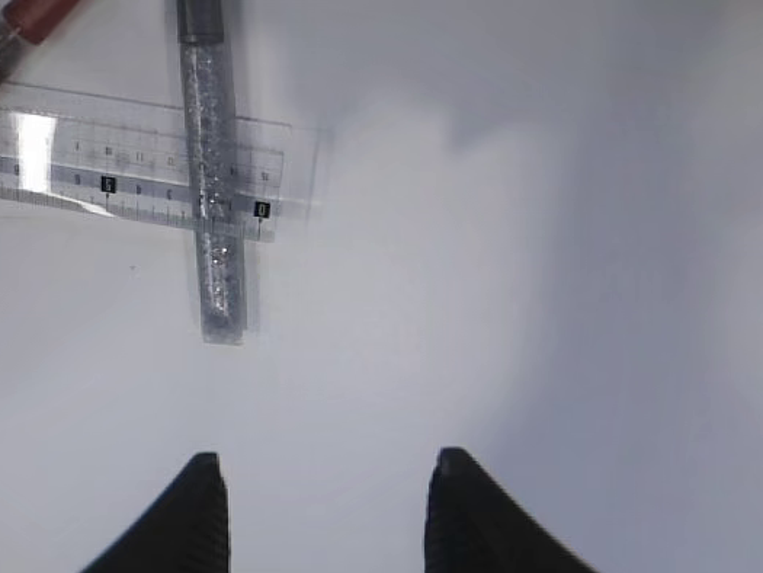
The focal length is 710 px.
Looking at the image, how far left or right of the fingertips is the ruler? [inches] Round it.
=> 3 in left
how much do i slide the jaws over and up or down so they're lined up on the silver glitter glue pen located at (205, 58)
[inches] Round it.
=> 1 in left, 2 in up
How much do I need to move up or down, in my own frame, to center the gripper on the ruler? [inches] Round it.
=> 1 in up
Question for the scene: gripper goes 2 in ahead in its facing direction — is the ruler still beyond it? Yes or no?
=> yes
